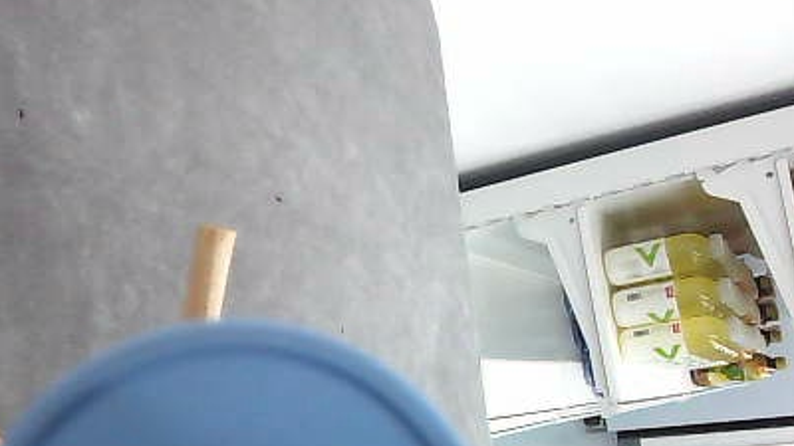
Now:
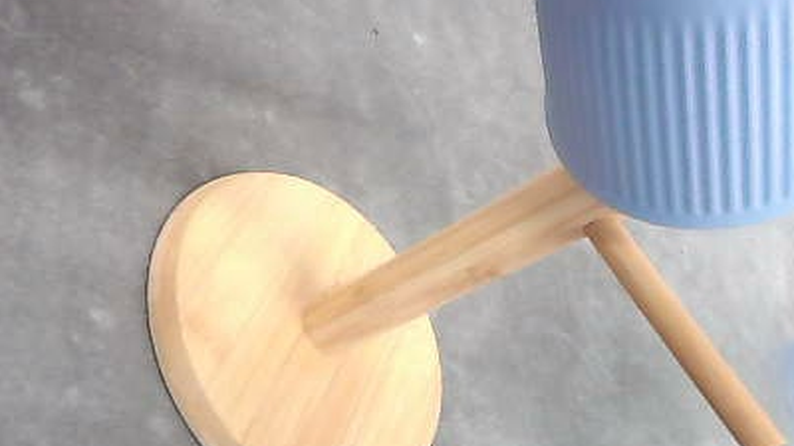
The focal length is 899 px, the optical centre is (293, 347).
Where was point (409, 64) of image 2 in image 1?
[62, 154]
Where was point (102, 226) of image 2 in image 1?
out of view
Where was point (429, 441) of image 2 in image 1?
out of view
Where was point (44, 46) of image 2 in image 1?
out of view
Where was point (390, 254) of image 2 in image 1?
out of view
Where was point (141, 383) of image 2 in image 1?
out of view
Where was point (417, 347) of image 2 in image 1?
out of view
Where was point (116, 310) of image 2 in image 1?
out of view
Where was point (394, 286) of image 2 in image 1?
out of view
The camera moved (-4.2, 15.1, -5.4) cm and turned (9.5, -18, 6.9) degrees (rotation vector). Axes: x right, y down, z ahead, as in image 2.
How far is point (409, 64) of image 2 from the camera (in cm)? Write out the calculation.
Same point in image 1: (62, 154)
Lens distortion: small
With the camera's turn undone = (62, 154) rotated by (-9.5, 18, -6.9) degrees = (339, 321)
Shift in y = 321 - 64 = 257 px
Pixels from centre = 321 - 347 = -26 px
Depth = (focal length · move down - pixels from centre · move ahead) / shift = (899 · 15.1 - (-26) · (-5.4)) / 257 = (13574.9 - 140.4) / 257 = 13434.5 / 257 = 52.3 cm
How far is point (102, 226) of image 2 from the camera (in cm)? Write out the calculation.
Same point in image 1: out of view, so can't triangulate
Depth ≈ 33.9 cm
